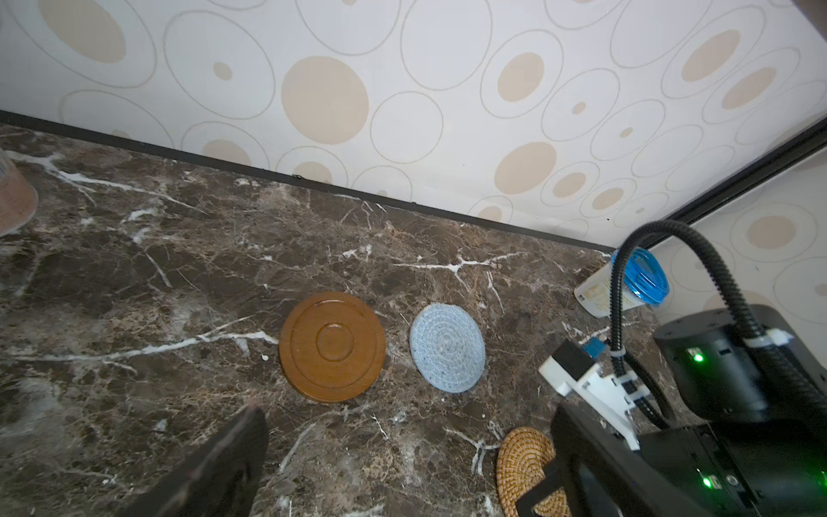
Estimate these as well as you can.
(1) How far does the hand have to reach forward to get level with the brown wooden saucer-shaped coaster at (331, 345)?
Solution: Approx. 0.170 metres.
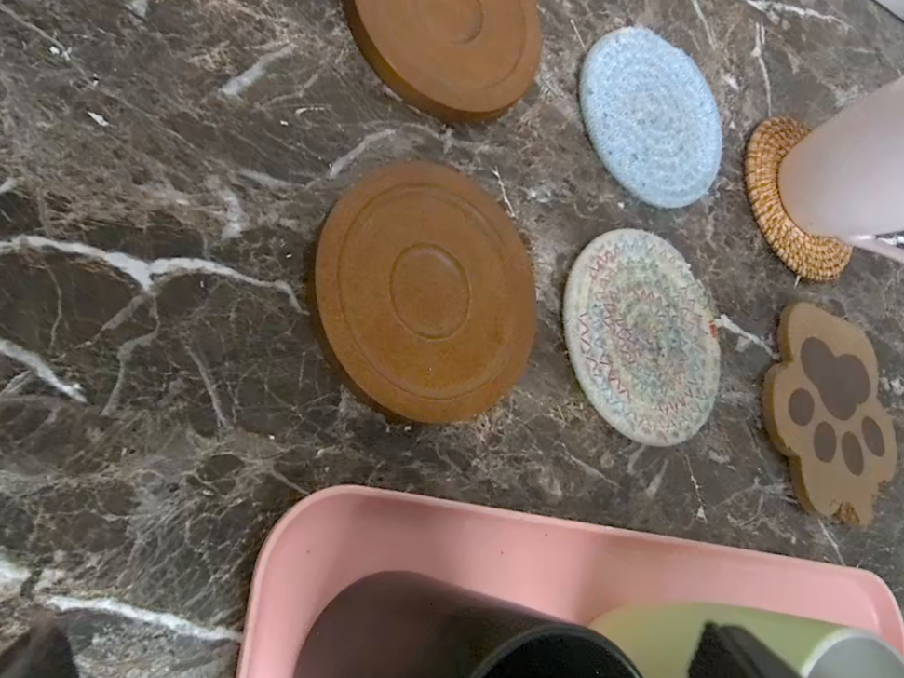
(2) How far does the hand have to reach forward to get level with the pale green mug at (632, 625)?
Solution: Approx. 0.113 metres.
